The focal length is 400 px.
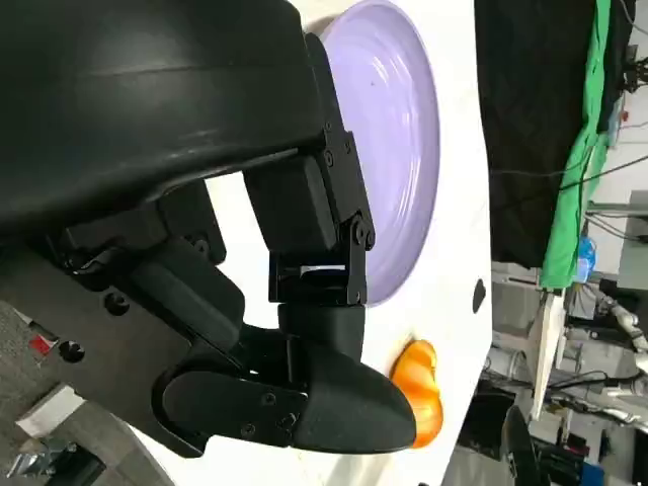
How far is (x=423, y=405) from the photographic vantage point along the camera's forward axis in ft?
1.267

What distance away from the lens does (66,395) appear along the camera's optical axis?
72.6 centimetres

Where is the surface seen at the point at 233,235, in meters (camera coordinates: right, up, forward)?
(-0.051, 0.005, 0.212)

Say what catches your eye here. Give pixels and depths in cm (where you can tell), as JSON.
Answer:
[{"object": "plate", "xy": [406, 133]}, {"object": "bread", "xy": [421, 394], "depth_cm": 39.2}]

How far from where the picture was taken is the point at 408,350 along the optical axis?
1.398 ft

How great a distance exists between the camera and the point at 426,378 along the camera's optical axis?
0.406 metres

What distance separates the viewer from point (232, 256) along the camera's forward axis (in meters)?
0.213

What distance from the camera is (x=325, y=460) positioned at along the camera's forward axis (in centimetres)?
32.9

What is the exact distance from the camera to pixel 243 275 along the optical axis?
0.222 m

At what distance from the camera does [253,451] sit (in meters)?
0.251
